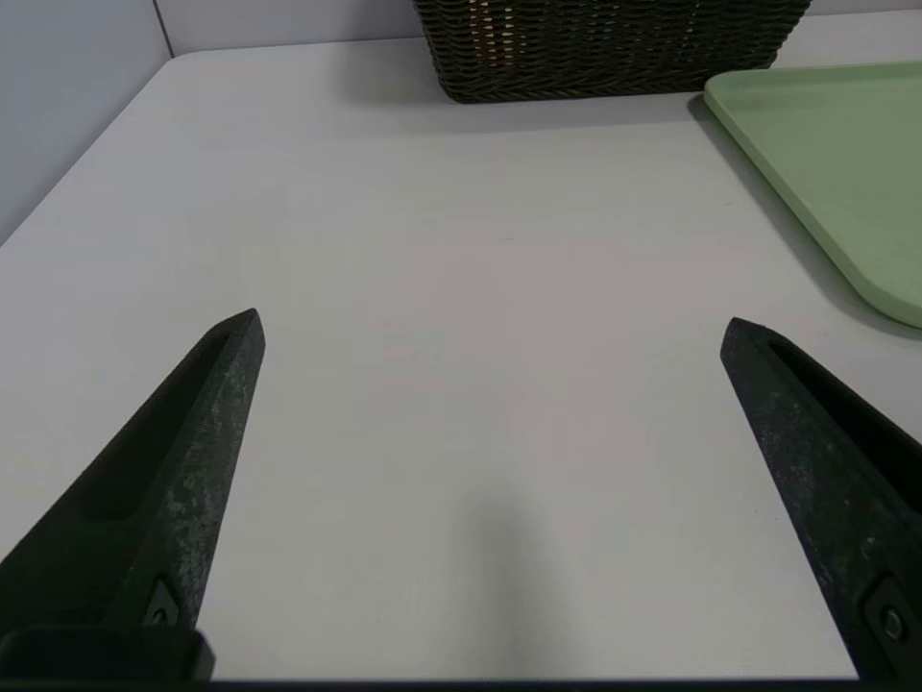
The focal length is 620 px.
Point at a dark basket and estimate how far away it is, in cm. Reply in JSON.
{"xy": [608, 48], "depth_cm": 41.2}
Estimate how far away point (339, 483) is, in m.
0.214
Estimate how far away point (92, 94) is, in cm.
45.3
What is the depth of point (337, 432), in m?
0.232
